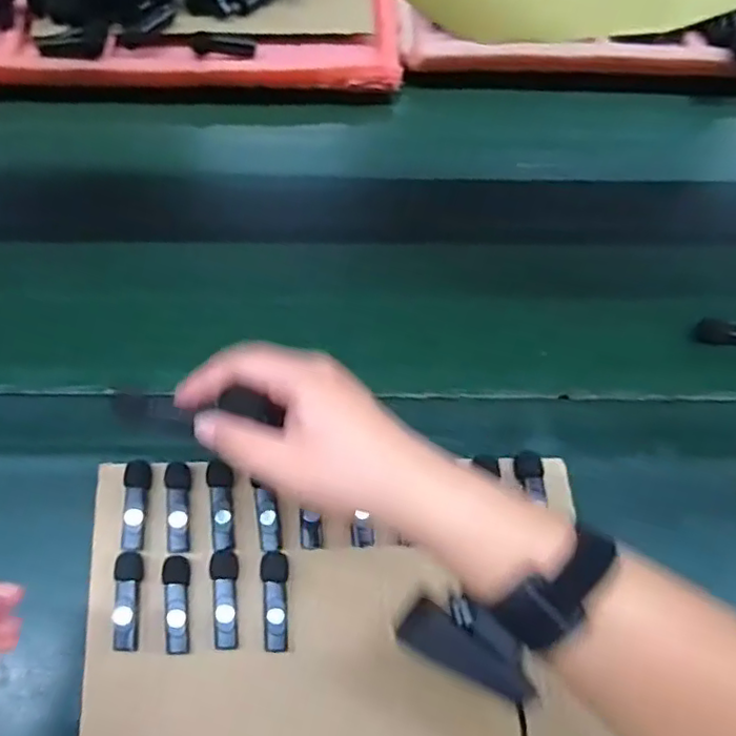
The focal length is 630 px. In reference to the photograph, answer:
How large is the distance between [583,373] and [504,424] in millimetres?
89

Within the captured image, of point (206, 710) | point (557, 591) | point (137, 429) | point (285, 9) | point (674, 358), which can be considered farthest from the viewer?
point (285, 9)

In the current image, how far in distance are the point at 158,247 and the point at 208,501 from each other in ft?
0.917

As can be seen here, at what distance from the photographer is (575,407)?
0.545 m

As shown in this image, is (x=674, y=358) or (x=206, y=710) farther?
(x=674, y=358)

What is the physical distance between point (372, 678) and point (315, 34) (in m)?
0.617

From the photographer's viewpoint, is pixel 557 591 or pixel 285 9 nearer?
pixel 557 591

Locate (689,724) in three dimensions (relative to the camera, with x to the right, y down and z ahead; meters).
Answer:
(0.134, 0.155, 0.282)

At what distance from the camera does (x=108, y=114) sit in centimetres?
67.5

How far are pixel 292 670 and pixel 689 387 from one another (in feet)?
1.263

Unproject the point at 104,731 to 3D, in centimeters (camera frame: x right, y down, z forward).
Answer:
(-17.1, 23.8, 36.1)

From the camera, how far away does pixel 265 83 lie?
2.203 feet

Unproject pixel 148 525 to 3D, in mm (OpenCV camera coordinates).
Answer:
(-156, 112, 415)

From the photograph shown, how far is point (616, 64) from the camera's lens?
2.414 ft

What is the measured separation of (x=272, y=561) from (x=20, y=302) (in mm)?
365

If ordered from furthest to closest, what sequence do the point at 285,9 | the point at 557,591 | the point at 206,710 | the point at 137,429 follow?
the point at 285,9 > the point at 137,429 > the point at 206,710 > the point at 557,591

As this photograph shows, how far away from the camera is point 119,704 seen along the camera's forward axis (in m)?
0.372

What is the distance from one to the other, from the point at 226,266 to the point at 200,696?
15.11 inches

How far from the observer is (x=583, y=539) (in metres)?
0.299

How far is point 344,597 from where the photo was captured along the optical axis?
0.447 m

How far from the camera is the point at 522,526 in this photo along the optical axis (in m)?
0.292

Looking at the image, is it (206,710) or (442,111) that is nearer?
(206,710)

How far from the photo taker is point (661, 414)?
54.6 cm
